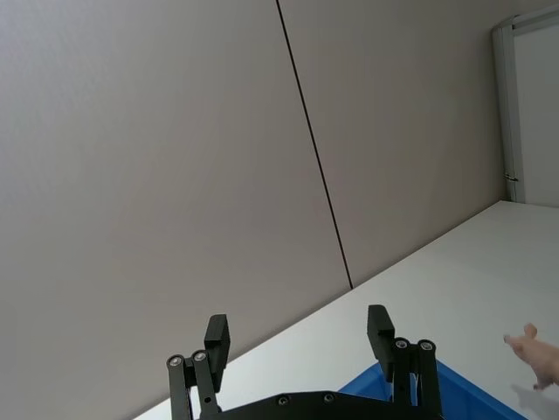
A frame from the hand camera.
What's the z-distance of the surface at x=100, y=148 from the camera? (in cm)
40.6 centimeters or so.
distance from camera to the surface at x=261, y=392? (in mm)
The camera is 447 millimeters from the surface at x=261, y=392.
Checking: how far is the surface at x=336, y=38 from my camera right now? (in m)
0.520 meters or so.
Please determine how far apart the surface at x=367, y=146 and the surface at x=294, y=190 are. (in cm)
Just about 15.3 centimeters.
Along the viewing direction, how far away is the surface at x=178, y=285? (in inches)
Estimated at 18.6 inches.
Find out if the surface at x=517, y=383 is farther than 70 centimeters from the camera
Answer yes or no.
no
